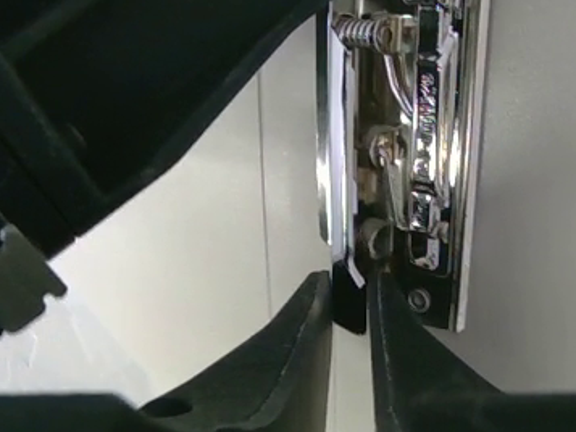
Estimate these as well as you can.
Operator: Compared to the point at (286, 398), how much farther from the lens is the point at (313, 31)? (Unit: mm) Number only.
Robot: 67
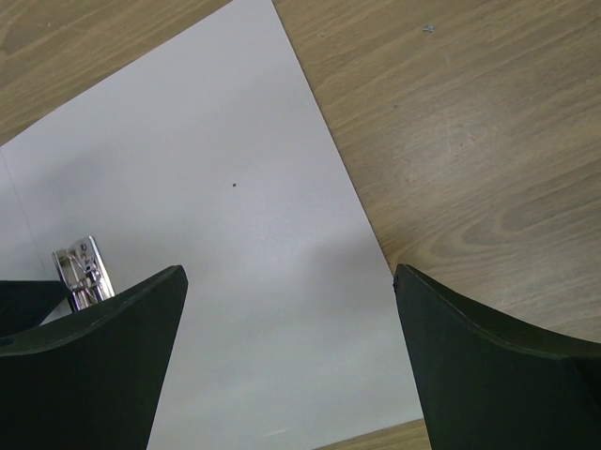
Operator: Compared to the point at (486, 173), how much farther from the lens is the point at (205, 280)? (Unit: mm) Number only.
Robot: 44
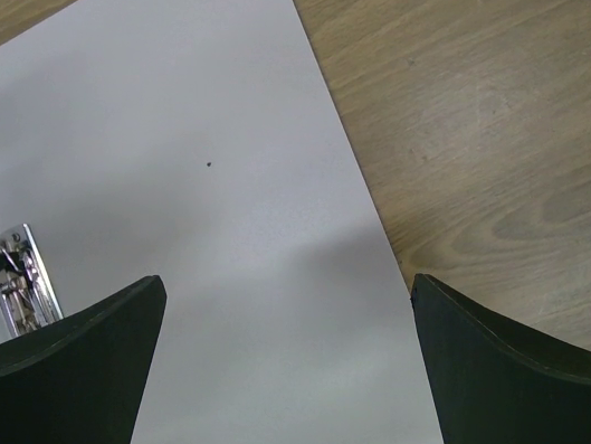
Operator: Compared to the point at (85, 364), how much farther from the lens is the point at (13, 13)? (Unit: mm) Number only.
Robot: 169
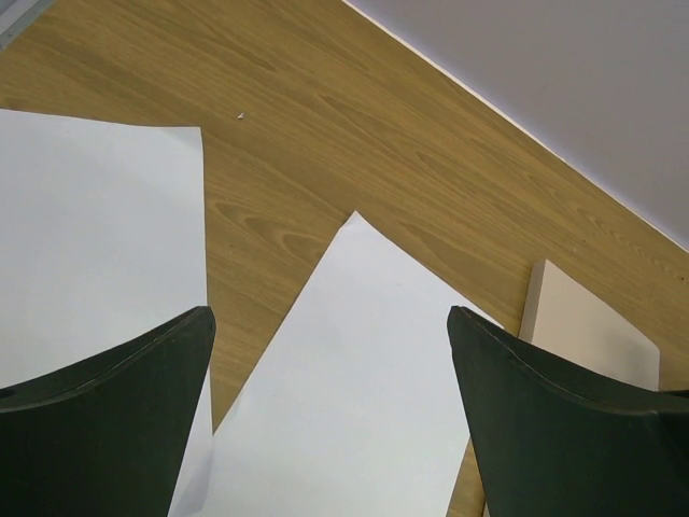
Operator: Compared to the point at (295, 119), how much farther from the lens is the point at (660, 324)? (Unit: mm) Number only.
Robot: 160
